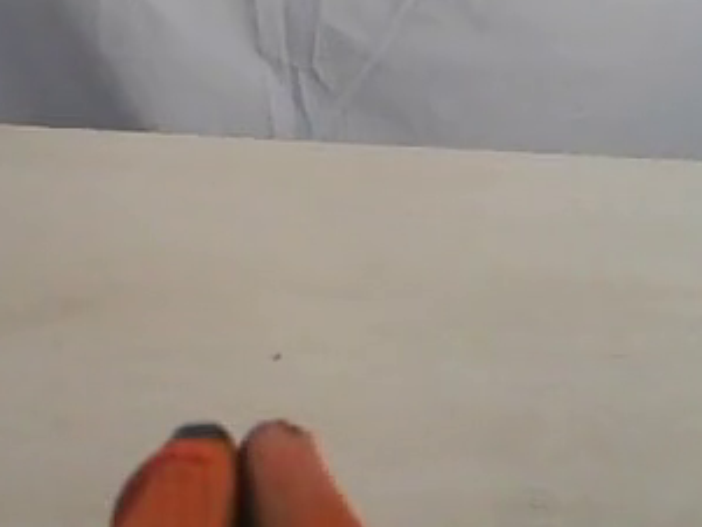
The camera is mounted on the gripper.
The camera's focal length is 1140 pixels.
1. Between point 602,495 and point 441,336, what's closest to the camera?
point 602,495
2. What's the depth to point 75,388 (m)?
approx. 0.458 m
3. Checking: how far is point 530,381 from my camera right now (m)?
approx. 0.503 m
